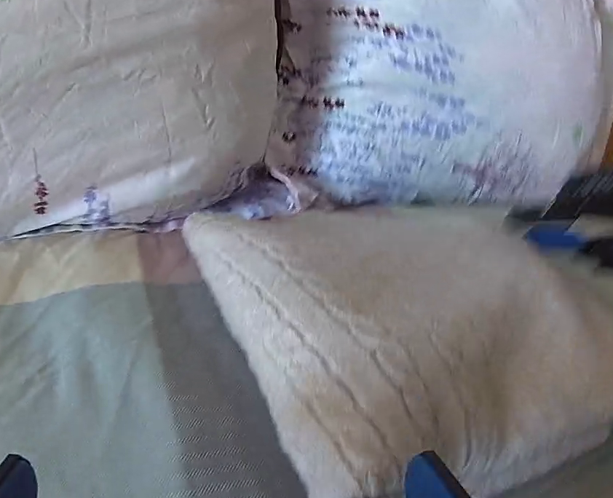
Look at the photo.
How much distance separates the camera from the spot at pixel column 217, row 143? Answer in inches. No need to be exact. Answer in a sentence. The photo places the spot at pixel column 217, row 143 at a depth of 13 inches.
As seen in the photo, which lies farther from the camera: the bedspread at pixel column 50, row 384 or the spot at pixel column 29, row 429? Answer in a sentence. In terms of distance to the camera, between the bedspread at pixel column 50, row 384 and the spot at pixel column 29, row 429 the larger belongs to the bedspread at pixel column 50, row 384.
Please give distance of the spot at pixel column 60, row 433 from the spot at pixel column 243, row 22. Answer in inches. No need to be exact. Answer in a sentence. Measured in 3D, the distance from the spot at pixel column 60, row 433 to the spot at pixel column 243, row 22 is 11 inches.
Estimate how far from the lens the spot at pixel column 119, row 58 is. Answer in inches. No need to be exact. Answer in a sentence. The spot at pixel column 119, row 58 has a depth from the camera of 10 inches.
Let me know the depth of the spot at pixel column 243, row 22. Answer in inches. No need to be exact. Answer in a sentence. The distance between the lens and the spot at pixel column 243, row 22 is 12 inches.
Which is the far one, the spot at pixel column 292, row 178 or the spot at pixel column 61, row 146? Answer in a sentence. Depth comparison of the spot at pixel column 292, row 178 and the spot at pixel column 61, row 146: the farther is the spot at pixel column 292, row 178.
